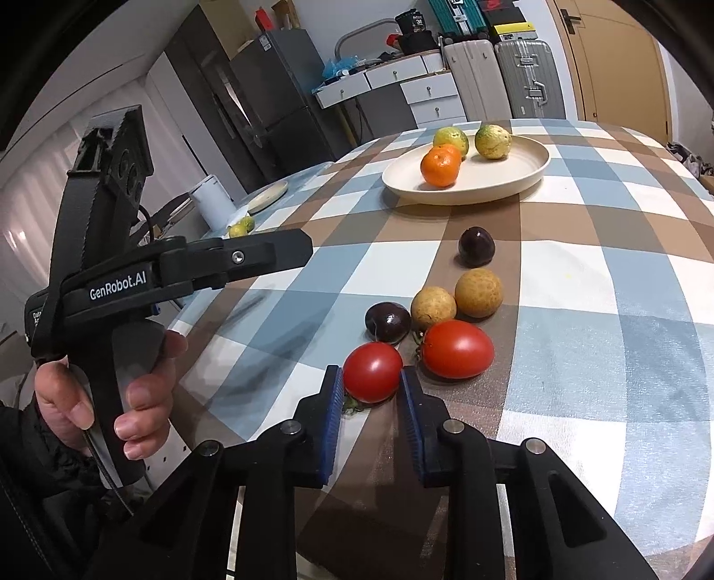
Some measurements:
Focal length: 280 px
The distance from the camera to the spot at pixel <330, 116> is 1766 millimetres.
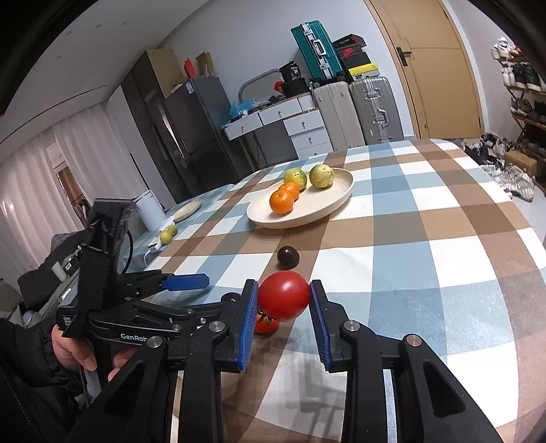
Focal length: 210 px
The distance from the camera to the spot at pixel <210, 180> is 2385 millimetres.
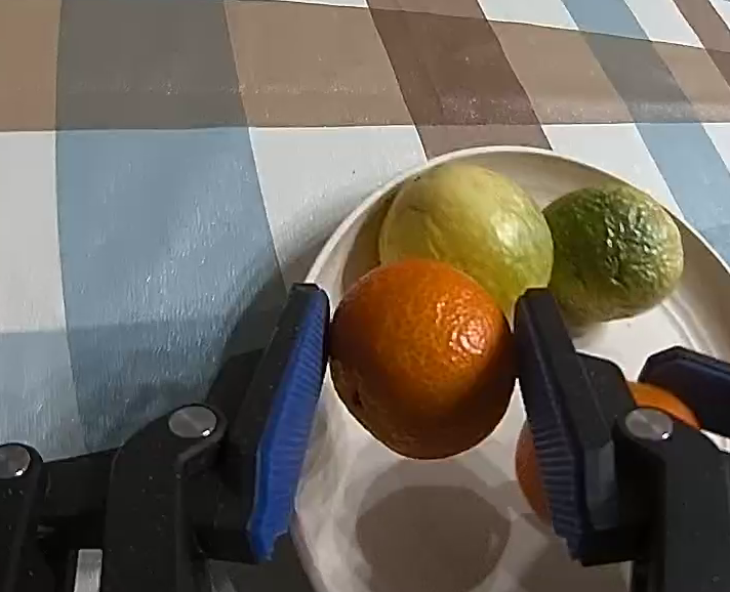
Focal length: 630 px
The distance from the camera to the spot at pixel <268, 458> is 84 millimetres.
